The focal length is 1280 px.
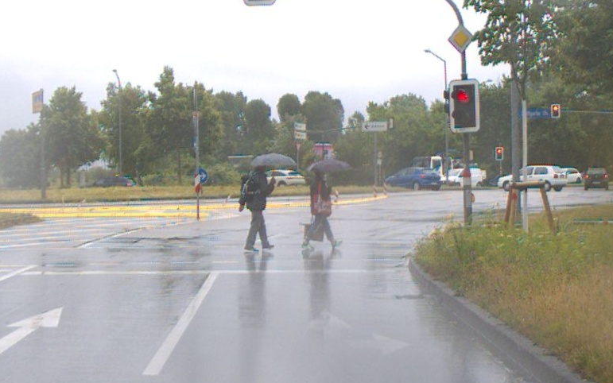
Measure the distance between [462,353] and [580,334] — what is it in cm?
661

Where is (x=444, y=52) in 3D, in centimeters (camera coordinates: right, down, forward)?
(277, -265, 2554)

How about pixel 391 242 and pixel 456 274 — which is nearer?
pixel 456 274

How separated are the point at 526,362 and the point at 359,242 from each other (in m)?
52.5

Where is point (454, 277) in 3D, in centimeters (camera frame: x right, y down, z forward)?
(189, 105, 1639)

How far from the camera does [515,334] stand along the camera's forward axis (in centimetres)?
1153

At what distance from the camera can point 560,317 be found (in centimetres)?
1151

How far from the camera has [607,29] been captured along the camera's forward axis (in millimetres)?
33923

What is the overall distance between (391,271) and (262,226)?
38.6 meters

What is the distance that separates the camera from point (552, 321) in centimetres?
1118

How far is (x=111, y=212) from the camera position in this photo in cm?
4320

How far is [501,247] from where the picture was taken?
15925 millimetres

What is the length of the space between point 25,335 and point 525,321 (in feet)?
15.7

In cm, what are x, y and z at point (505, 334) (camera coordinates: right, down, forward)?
(183, 126, 1174)

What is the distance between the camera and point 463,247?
55.4 feet

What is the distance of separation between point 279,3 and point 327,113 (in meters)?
37.5

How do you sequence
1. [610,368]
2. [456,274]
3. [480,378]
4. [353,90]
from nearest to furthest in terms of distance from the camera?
[610,368] → [456,274] → [480,378] → [353,90]

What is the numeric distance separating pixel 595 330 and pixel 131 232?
22068 millimetres

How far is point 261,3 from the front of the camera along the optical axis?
25476 mm

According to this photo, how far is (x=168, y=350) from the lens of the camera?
440 inches

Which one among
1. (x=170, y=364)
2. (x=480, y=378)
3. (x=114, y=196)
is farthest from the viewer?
(x=114, y=196)

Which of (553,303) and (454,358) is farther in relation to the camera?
(454,358)

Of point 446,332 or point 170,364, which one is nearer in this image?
point 170,364
